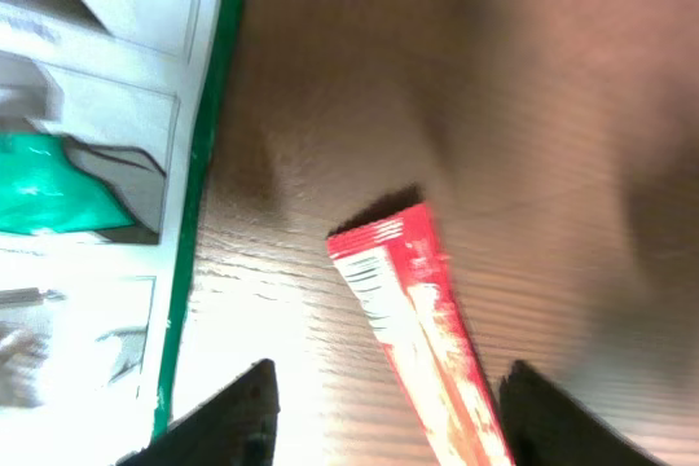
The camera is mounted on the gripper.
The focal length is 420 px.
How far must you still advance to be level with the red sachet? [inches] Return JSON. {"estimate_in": 1.9}
